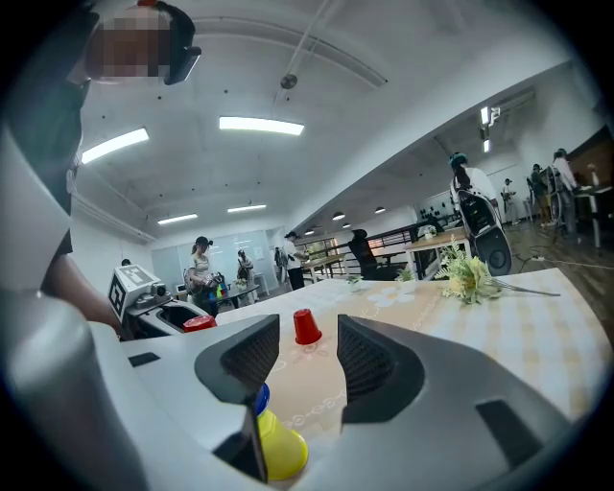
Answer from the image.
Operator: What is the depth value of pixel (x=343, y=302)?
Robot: 553 mm
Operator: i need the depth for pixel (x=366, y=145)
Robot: 2322 mm
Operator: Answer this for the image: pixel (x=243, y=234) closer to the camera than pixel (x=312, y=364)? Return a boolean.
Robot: False
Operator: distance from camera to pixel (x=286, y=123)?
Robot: 1705 mm
